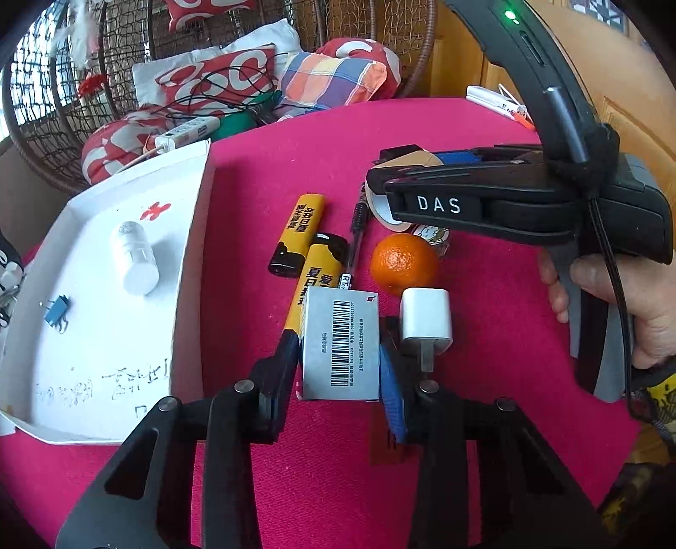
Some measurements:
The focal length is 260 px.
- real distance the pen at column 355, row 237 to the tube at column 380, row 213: 2.8 cm
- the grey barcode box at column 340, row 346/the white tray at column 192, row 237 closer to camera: the grey barcode box
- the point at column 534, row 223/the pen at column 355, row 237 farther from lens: the pen at column 355, row 237
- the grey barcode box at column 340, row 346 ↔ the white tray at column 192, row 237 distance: 12.2 cm
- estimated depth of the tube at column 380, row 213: 18.9 cm
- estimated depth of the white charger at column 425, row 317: 12.0 cm
